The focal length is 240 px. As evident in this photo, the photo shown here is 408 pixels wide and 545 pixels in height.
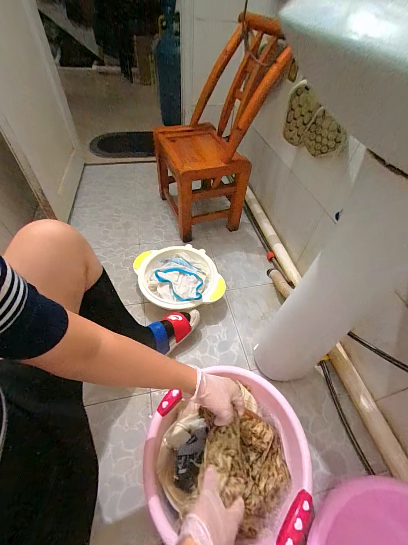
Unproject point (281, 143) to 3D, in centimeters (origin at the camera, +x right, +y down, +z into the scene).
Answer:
(32.6, -54.6, 103.0)

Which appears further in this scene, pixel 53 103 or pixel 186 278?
pixel 53 103

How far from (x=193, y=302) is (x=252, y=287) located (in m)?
0.281

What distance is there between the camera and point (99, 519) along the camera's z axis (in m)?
0.518

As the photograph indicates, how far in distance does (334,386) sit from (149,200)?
1.171 m

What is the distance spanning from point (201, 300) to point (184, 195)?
17.84 inches

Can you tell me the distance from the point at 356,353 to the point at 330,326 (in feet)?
0.325

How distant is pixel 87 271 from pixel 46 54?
1236mm

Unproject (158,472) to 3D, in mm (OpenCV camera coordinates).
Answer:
(-89, 392, 479)

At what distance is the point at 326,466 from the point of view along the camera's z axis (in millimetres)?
603

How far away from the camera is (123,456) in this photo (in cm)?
59.4

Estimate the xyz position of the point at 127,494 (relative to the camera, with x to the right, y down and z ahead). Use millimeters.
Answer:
(-171, 499, 549)

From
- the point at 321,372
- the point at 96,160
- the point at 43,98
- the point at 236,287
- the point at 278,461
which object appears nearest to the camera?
the point at 278,461

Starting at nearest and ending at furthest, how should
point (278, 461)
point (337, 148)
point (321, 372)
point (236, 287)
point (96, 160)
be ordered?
point (278, 461), point (337, 148), point (321, 372), point (236, 287), point (96, 160)

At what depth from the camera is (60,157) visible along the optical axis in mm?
1295

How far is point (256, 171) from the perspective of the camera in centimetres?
122.7

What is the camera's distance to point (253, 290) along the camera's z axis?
0.946 m

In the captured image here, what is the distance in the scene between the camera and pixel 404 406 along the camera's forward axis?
1.932 ft

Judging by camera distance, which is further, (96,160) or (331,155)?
(96,160)

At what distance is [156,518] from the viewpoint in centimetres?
42.7

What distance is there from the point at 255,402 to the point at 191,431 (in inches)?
6.74

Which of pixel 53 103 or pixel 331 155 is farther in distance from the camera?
pixel 53 103

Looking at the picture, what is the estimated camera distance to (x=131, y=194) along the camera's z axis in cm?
138.5
